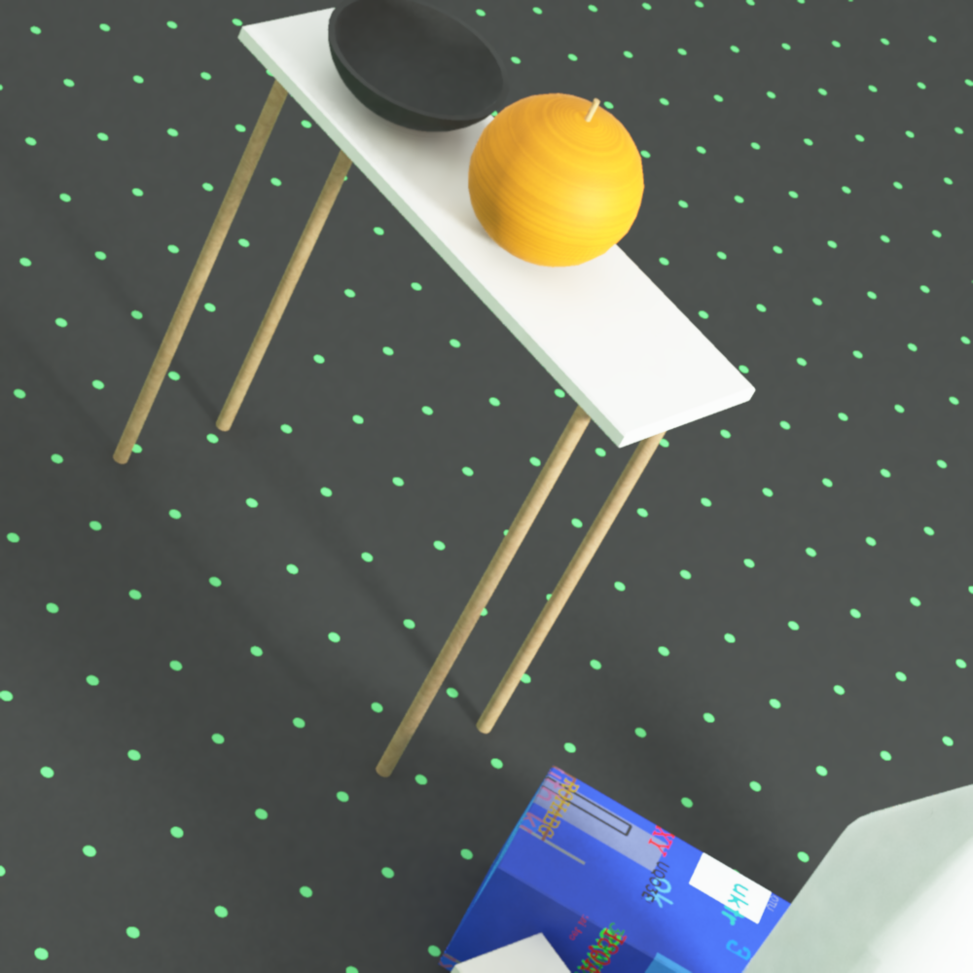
Comparing the spot at pixel <0, 178> with the bowl at <415, 63>, the object at greater depth is the spot at pixel <0, 178>.
The spot at pixel <179, 964> lies at roughly 1.33 meters from the camera.
Measured from the camera, the closer of the spot at pixel <32, 15> and the spot at pixel <586, 813> is the spot at pixel <586, 813>.
Measured point to point, the spot at pixel <0, 178> and the bowl at <415, 63> are 0.33 meters apart.
Judging by eye, the spot at pixel <897, 178> is 1.97 meters from the camera.
